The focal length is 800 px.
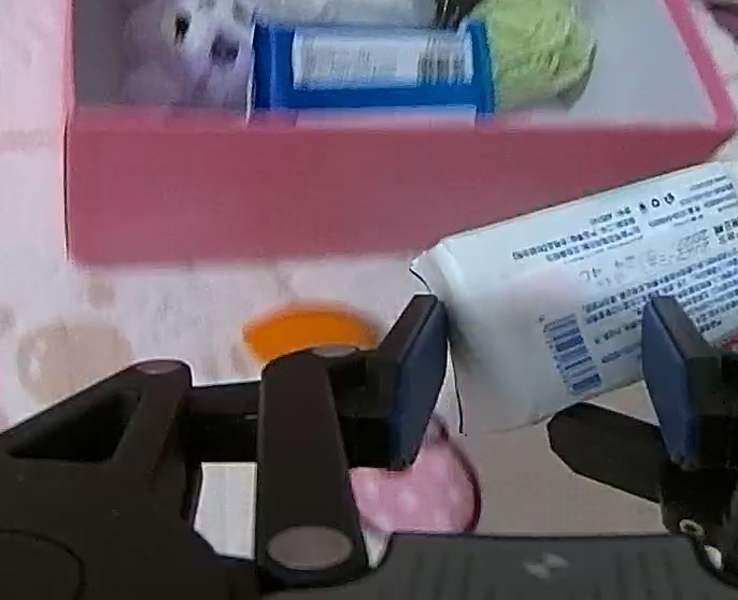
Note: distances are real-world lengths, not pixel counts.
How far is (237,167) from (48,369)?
0.12 metres

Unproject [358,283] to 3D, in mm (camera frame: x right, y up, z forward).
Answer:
(-5, 7, 359)

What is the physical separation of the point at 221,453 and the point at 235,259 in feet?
0.80

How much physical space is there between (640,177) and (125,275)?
9.01 inches

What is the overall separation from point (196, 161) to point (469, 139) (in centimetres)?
9.6

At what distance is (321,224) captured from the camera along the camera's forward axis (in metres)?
0.32

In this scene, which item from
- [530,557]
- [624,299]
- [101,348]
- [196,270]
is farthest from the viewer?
[196,270]

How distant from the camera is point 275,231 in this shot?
317 millimetres

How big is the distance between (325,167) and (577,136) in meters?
0.10

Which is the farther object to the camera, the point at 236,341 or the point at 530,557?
the point at 236,341

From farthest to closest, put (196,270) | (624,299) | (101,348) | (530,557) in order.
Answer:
(196,270)
(101,348)
(624,299)
(530,557)

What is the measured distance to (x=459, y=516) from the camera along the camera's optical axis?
1.068ft

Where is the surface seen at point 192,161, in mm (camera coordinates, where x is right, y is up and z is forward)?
(-58, 42, 254)

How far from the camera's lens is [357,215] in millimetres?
319

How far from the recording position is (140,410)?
9.2cm

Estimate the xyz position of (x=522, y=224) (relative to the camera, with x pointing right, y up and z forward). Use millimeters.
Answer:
(30, 15, 155)

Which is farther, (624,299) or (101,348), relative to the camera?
(101,348)

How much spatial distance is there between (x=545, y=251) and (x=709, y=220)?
40 mm

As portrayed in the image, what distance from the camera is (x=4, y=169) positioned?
0.32 meters

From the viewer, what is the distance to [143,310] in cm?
32.2

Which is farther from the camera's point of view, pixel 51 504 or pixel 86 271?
pixel 86 271

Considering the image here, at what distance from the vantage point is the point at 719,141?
32.9 centimetres

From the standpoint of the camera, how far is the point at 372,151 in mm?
271
